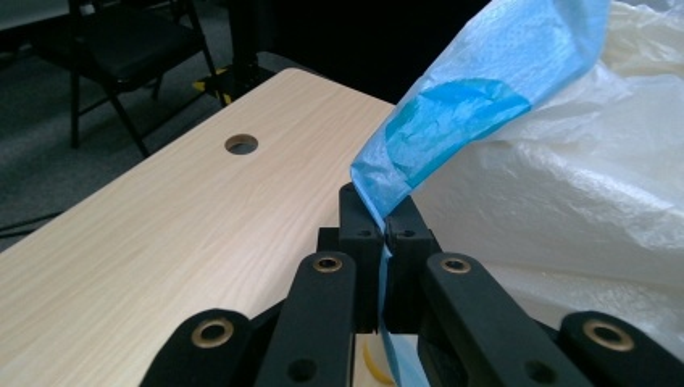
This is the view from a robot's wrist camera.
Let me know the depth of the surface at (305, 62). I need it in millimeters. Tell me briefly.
The camera is 1673 mm from the surface at (305, 62).
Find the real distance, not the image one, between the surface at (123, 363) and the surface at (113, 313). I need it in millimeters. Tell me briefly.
53 mm
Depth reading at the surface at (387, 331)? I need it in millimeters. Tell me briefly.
It's 87 mm away.
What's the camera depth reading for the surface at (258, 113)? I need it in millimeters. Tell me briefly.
Around 587 mm.
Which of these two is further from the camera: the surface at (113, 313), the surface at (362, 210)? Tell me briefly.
the surface at (113, 313)
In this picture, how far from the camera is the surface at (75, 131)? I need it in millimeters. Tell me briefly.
Roughly 1282 mm from the viewpoint.
